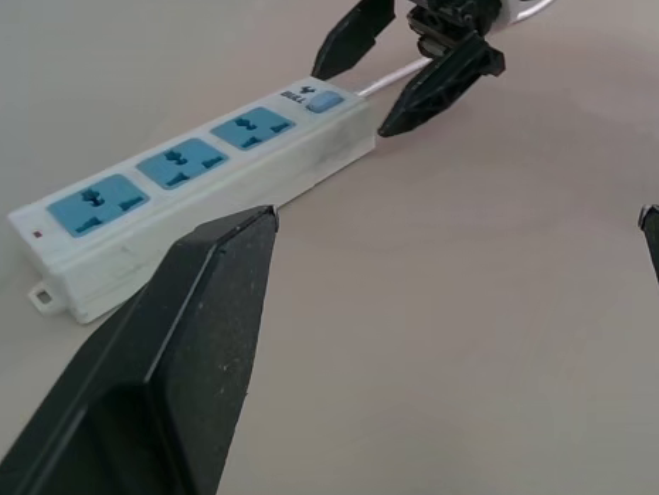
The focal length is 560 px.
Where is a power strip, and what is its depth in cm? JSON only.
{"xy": [98, 237], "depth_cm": 23.0}
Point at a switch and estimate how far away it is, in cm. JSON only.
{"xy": [325, 99], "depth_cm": 31.3}
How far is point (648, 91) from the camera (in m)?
0.39
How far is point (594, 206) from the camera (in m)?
0.29
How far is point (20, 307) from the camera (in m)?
0.25
